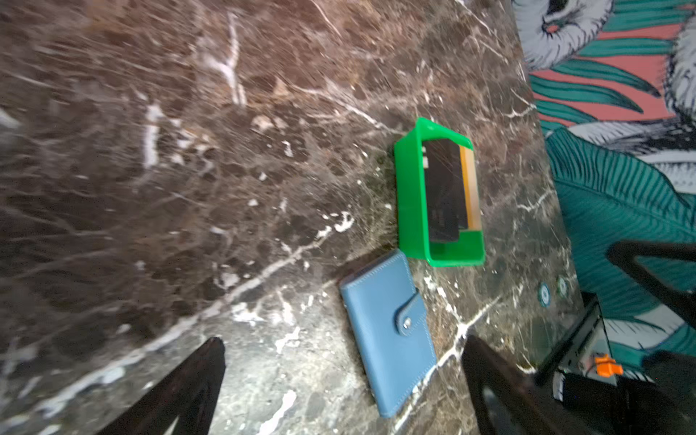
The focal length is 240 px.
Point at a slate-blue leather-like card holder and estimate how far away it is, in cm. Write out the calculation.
Location: (382, 299)
Edges: (372, 263), (411, 391)
Apparent size = √((411 − 372)² + (391 − 263)²) = 134 px
Physical size ≈ 10.9 cm
Depth = focal length × physical size ÷ apparent size = 240 × 10.9 ÷ 134 = 19.5 cm
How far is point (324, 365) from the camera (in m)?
0.186
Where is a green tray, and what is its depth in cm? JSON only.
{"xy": [465, 252], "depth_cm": 26.4}
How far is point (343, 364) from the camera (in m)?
0.195
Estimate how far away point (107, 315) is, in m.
0.128
